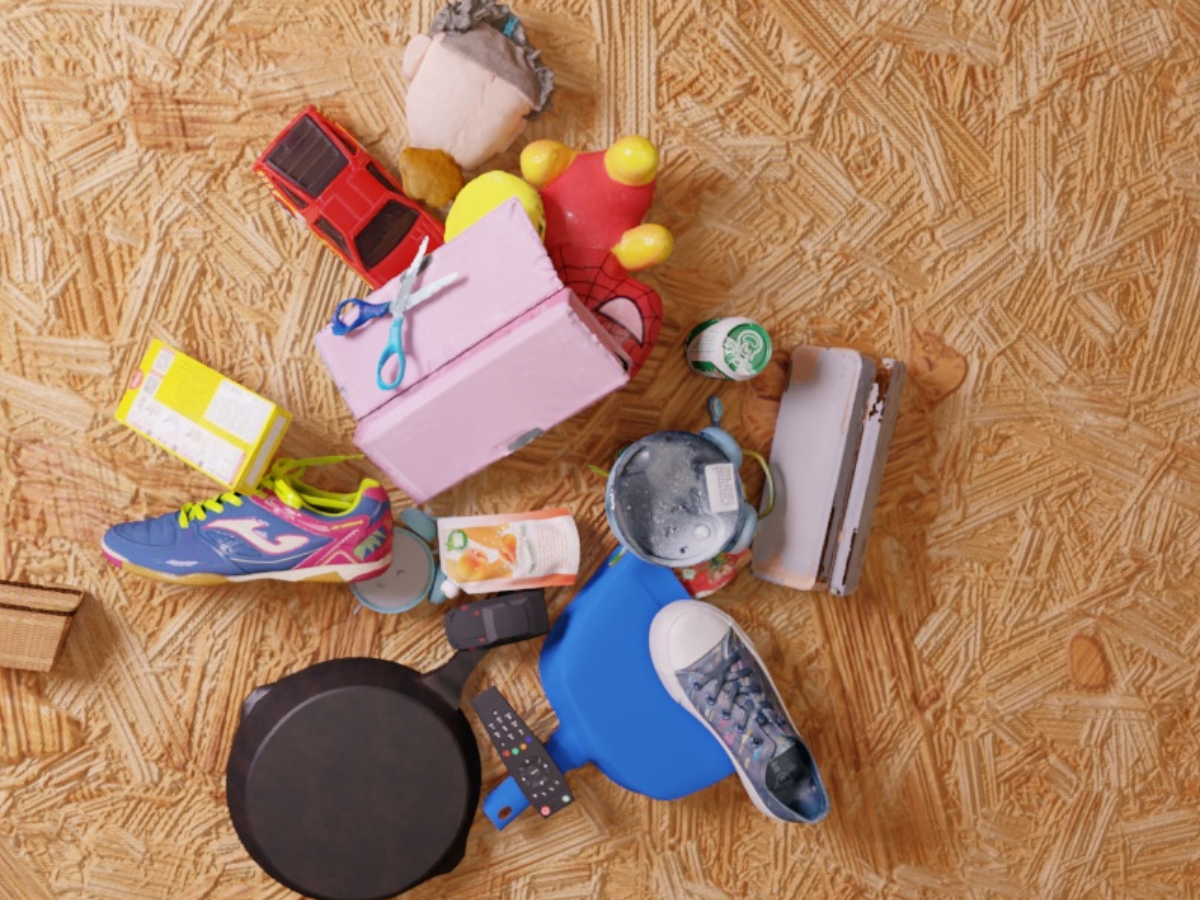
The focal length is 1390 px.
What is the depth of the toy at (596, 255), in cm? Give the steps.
Opposite edges: (595, 151), (630, 374)
True size across the line of sight ≈ 18.8 cm
Size in pixels = √((630 - 595)² + (374 - 151)²) = 226 px
Depth = focal length · true size / size in pixels = 1390 · 18.8 / 226 = 115.6 cm
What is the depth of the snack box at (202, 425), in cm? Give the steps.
Opposite edges: (130, 381), (273, 459)
True size across the line of sight ≈ 13.0 cm
Size in pixels = √((273 - 130)² + (459 - 381)²) = 163 px
Depth = focal length · true size / size in pixels = 1390 · 13.0 / 163 = 110.9 cm
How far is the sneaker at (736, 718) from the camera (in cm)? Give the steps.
Opposite edges: (668, 603), (814, 822)
True size across the line of sight ≈ 22.9 cm
Size in pixels = √((814 - 668)² + (822 - 603)²) = 263 px
Depth = focal length · true size / size in pixels = 1390 · 22.9 / 263 = 121.0 cm
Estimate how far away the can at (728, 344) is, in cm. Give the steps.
Opposite edges: (685, 348), (772, 348)
True size across the line of sight ≈ 7.5 cm
Size in pixels = 772 - 685 = 87 px
Depth = focal length · true size / size in pixels = 1390 · 7.5 / 87 = 119.8 cm
